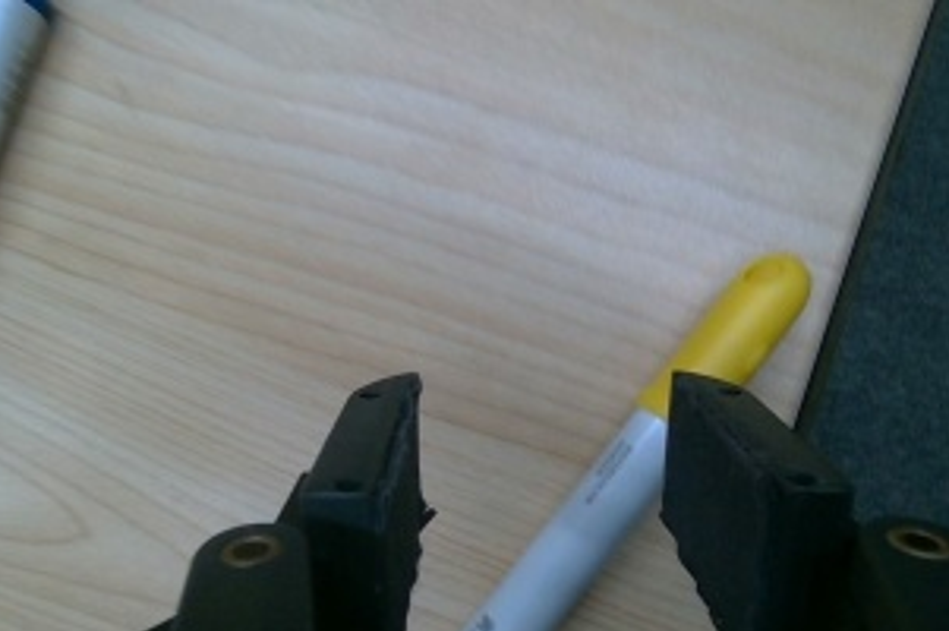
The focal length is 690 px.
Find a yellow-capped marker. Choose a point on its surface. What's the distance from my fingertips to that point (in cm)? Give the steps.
Where the fingertips would meet: pixel (541, 418), depth ~ 11.2 cm
Yellow-capped marker: pixel (736, 336), depth ~ 15.0 cm
Ahead = object depth - fingertip depth = 15.0 - 11.2 = 3.8 cm
Right of the fingertips ~ 4.6 cm
Down from the fingertips ~ -1.6 cm
Distance = sqrt(ahead**2 + right**2 + down**2) = sqrt(3.8**2 + 4.6**2 + (-1.6)**2) = 6.2 cm
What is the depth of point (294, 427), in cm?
16.0
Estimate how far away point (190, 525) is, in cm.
15.7
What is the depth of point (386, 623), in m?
0.074
